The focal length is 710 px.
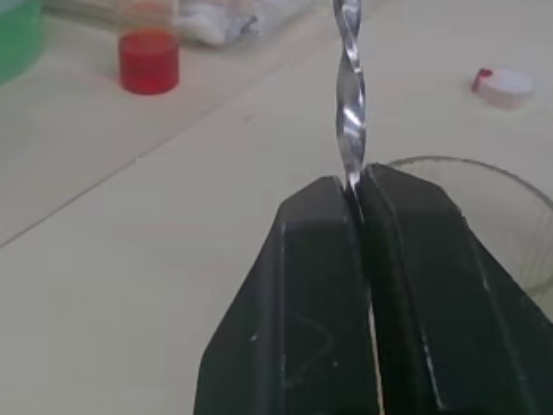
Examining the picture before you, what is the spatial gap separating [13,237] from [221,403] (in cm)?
29.5

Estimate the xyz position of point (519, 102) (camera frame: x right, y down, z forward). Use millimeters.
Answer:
(157, -67, 442)

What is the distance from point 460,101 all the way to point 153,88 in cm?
19.7

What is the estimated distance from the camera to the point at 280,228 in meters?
0.08

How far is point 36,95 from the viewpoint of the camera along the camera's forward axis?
1.424 feet

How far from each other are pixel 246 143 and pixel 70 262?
124 mm

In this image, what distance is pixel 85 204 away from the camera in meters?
0.35

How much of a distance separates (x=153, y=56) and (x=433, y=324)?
0.38 m

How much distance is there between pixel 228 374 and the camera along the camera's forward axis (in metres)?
0.07

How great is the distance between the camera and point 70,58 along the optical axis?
1.546ft

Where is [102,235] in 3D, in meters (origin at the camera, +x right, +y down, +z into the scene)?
(-0.082, 0.013, 0.336)

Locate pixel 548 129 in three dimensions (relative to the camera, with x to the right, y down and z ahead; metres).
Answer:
(0.166, -0.047, 0.421)

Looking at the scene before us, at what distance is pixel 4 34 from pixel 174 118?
120mm

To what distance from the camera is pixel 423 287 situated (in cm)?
6.8

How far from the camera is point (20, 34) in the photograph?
439mm

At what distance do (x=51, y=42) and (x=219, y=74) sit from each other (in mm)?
127

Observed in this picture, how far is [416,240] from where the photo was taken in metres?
0.07

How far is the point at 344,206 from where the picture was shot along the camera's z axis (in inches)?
3.20
